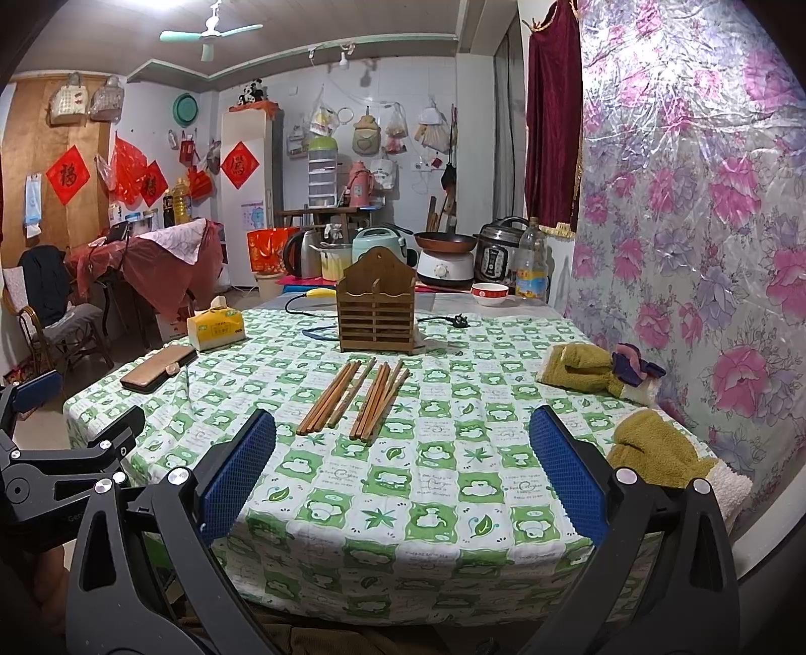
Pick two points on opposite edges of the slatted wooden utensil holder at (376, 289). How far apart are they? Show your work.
Actual span: about 14.4 cm
Opposite edges: (336, 300), (413, 300)
Apparent span = 413 - 336 = 77 px
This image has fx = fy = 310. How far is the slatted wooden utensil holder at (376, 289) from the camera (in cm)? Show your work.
Distance = focal length * actual span / apparent span = 310 * 14.4 / 77 = 58.0 cm
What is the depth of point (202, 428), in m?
0.319
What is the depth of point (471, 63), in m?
1.860
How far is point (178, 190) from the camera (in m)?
1.520
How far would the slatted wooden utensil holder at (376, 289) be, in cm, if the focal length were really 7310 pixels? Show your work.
Distance = focal length * actual span / apparent span = 7310 * 14.4 / 77 = 1367.1 cm
